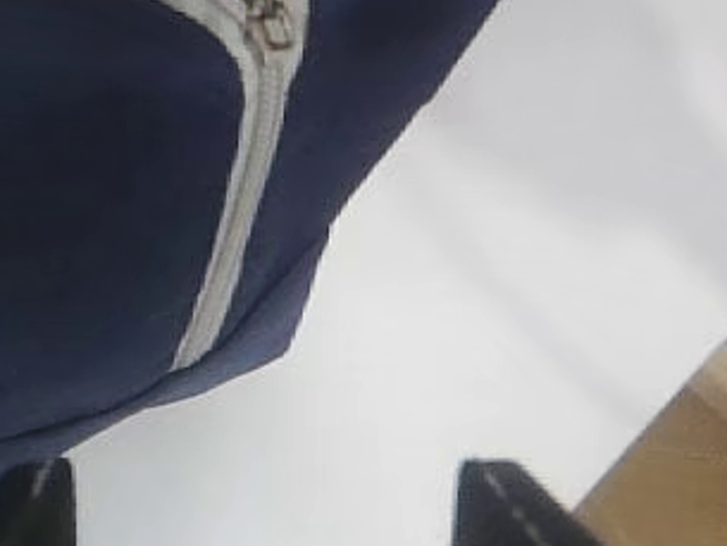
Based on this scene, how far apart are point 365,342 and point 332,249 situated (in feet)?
0.11

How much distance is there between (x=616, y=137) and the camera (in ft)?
1.57

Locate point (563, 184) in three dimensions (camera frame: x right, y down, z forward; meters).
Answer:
(0.076, -0.034, 0.458)

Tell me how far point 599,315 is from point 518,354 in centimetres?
4.1

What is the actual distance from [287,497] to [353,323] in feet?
0.21

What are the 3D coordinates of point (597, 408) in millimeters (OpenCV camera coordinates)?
(83, 48, 433)

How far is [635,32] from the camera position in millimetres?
502

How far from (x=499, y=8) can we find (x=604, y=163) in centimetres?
7.4

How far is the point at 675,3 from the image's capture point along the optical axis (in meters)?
0.52

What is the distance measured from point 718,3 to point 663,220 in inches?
4.64

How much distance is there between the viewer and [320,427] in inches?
14.89

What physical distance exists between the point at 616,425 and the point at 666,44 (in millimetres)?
172

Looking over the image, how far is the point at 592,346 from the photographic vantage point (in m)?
0.44

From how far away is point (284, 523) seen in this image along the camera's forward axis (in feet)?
1.19

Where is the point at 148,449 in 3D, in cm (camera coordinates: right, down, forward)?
(-6.5, 5.3, 35.1)

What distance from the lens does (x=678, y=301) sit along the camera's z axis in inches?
18.33

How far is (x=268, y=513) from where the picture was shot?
0.36 m

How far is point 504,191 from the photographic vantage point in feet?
1.45
